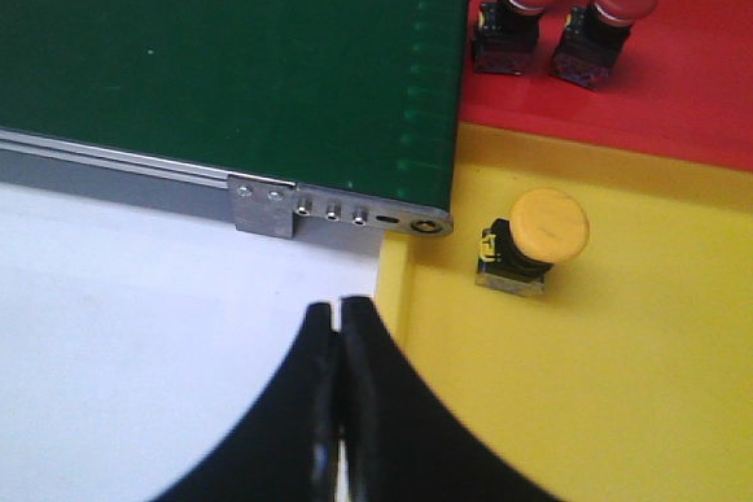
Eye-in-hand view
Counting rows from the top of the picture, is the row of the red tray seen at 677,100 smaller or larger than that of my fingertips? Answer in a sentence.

The row number is smaller for the red tray seen at 677,100.

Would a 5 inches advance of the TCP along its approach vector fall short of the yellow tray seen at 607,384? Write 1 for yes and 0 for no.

1

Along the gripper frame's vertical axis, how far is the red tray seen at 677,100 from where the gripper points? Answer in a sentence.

For the arm to point straight at the red tray seen at 677,100, its up/down shift in the tool frame is 1.3 inches down.

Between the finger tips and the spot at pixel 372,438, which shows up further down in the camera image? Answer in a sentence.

In the camera image, the spot at pixel 372,438 appears further down.

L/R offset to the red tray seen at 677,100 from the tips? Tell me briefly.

From here, 8.9 inches to the right.

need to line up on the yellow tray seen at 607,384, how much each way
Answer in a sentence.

Move 5.6 inches to the right and 6.1 inches down.

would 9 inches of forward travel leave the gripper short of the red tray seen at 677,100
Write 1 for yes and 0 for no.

1

